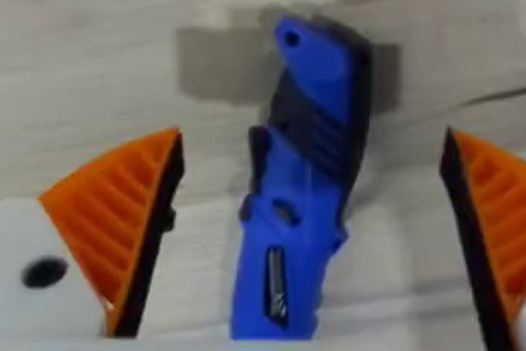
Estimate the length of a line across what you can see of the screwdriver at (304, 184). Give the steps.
Actual size: about 4.5 cm
Opposite edges: (254, 174), (348, 193)
Size in pixels = sqrt((348 - 254)^2 + (193 - 174)^2) = 96 px
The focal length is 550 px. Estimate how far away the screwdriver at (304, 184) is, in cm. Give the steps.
Depth = focal length * actual size / size in pixels = 550 * 4.5 / 96 = 25.8 cm
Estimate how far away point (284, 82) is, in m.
0.247
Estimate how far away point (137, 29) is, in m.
0.257
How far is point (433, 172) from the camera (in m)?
0.293
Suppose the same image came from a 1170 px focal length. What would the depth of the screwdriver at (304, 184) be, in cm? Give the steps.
Depth = focal length * actual size / size in pixels = 1170 * 4.5 / 96 = 54.8 cm
